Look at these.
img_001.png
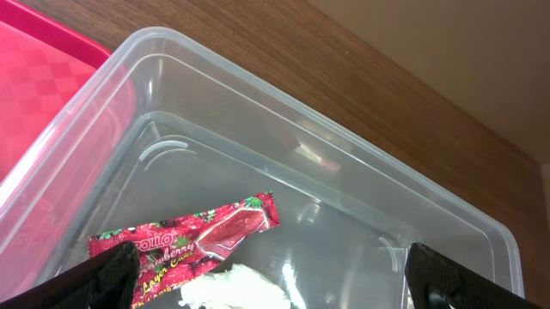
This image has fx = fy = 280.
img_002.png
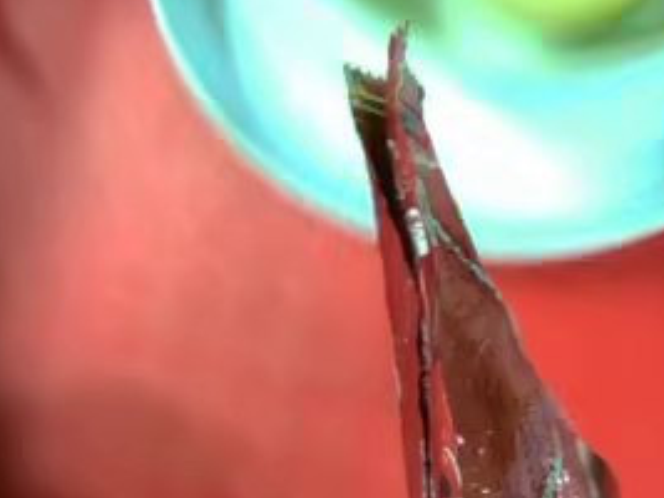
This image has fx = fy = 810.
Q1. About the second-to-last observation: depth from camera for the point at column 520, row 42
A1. 316 mm

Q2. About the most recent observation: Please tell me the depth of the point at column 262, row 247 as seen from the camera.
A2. 217 mm

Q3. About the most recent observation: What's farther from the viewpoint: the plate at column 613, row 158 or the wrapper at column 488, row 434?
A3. the plate

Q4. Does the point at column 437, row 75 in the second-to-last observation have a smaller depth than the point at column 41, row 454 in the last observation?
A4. no

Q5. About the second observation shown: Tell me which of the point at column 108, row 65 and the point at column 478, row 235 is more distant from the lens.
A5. the point at column 108, row 65

